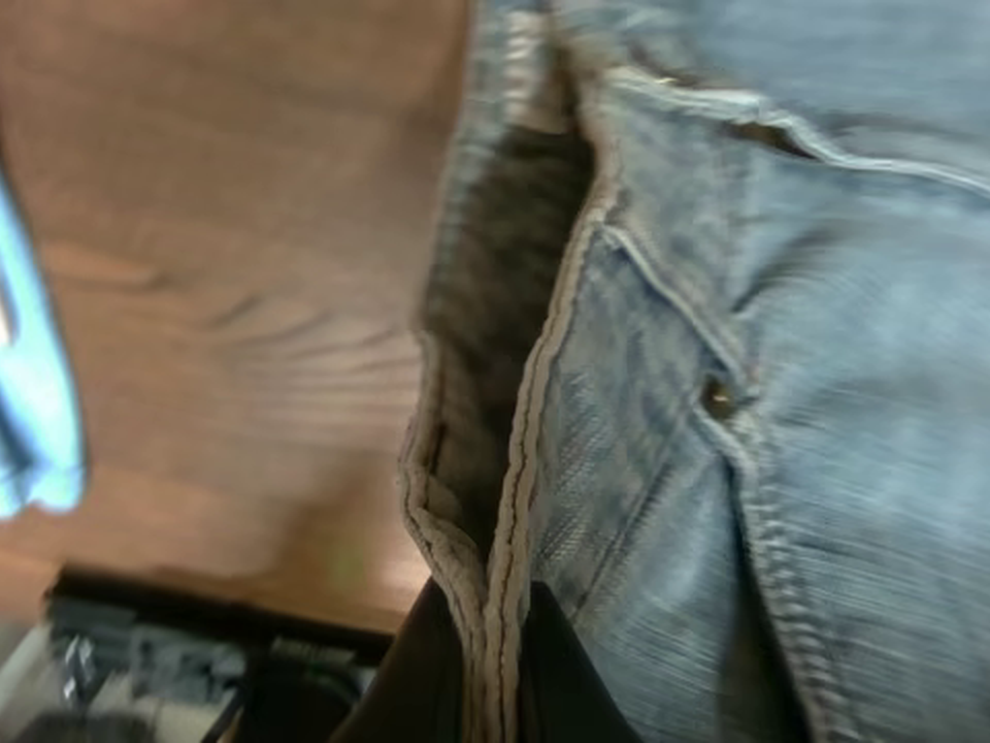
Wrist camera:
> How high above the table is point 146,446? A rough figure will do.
0 centimetres
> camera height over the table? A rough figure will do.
26 centimetres
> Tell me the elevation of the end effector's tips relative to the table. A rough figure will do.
19 centimetres
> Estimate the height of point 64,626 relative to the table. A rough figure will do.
2 centimetres
